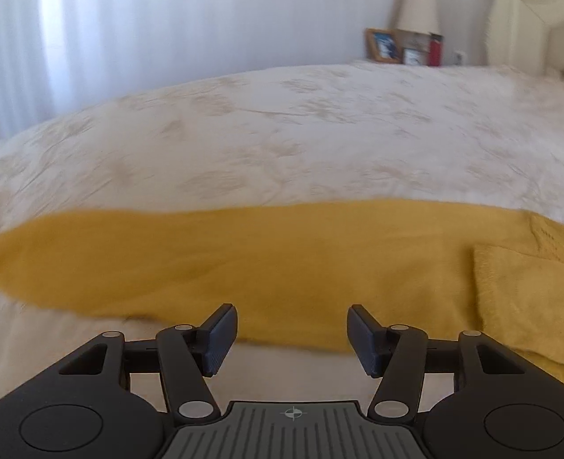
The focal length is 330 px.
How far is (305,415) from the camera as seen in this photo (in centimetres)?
5.9

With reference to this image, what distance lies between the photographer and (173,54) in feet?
3.44

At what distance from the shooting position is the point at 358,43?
55.95 inches

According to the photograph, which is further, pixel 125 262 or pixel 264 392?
pixel 125 262

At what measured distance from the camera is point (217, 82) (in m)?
0.50

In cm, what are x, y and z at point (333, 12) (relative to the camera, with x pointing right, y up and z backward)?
(22.7, 99.7, -126.8)

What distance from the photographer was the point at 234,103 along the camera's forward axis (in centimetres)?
45.9

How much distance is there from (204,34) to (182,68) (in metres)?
0.16

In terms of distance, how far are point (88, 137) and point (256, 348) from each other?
34.5 cm

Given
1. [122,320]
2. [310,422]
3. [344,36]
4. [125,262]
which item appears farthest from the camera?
[344,36]

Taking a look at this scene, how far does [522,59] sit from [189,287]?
1.53 metres

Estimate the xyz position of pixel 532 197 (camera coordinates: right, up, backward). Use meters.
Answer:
(0.277, 0.038, -0.289)

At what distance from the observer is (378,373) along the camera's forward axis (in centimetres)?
9.9

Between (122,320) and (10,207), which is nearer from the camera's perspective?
(122,320)

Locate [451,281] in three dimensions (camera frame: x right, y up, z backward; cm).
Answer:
(11.2, -3.4, -19.7)

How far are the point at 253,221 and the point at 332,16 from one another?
4.702 feet

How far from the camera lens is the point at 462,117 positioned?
19.07 inches

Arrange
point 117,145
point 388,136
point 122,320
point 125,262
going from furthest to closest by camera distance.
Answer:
point 388,136
point 117,145
point 125,262
point 122,320

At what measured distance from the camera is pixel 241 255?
223 mm

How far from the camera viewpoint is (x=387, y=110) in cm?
47.4

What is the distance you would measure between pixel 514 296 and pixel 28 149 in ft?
1.75

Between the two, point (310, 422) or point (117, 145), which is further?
point (117, 145)

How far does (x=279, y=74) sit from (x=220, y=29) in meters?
0.76
